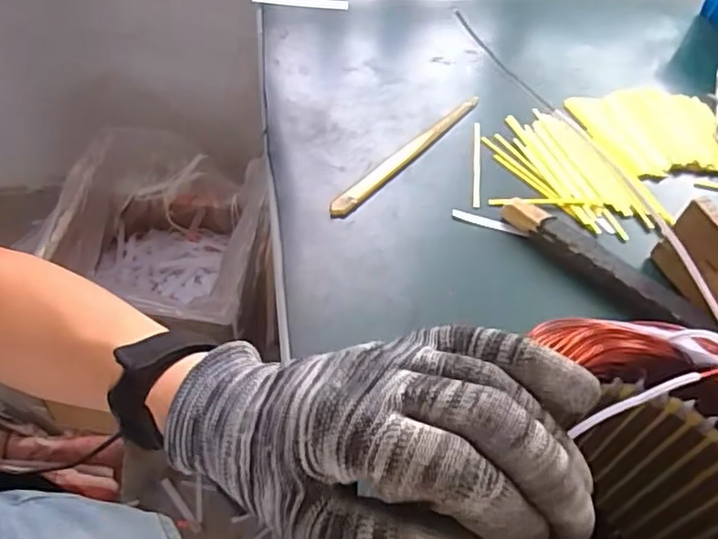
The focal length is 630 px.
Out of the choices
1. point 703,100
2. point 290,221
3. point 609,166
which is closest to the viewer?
point 290,221

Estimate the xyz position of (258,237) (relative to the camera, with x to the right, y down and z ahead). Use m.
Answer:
(-0.143, -0.046, 0.872)

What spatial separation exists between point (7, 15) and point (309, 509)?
112.1 centimetres

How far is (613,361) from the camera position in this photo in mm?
256

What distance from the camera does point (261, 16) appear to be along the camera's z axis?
66.5 centimetres

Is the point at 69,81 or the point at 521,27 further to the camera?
the point at 69,81

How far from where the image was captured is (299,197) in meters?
0.52

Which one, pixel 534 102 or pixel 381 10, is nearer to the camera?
pixel 534 102

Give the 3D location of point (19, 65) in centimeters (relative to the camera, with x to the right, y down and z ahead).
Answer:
(-61.0, -36.7, 106.4)

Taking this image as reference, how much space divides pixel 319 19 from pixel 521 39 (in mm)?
227

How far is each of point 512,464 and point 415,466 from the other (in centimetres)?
3.1

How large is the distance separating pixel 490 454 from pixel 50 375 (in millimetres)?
234

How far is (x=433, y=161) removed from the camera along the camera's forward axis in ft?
1.83

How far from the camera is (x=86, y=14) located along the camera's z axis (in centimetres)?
103.0

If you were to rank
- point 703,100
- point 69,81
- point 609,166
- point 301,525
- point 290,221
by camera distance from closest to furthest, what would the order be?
point 301,525, point 290,221, point 609,166, point 703,100, point 69,81

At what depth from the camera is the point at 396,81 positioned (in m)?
0.62

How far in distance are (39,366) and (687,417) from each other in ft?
0.99

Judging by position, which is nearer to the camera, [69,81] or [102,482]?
[102,482]

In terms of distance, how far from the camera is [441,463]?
0.597ft

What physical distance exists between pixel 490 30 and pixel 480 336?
0.57 meters

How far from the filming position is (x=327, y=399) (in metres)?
0.20

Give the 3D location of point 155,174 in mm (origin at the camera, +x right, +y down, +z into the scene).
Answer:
(-378, -178, 1130)

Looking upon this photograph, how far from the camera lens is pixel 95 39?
1.05 m
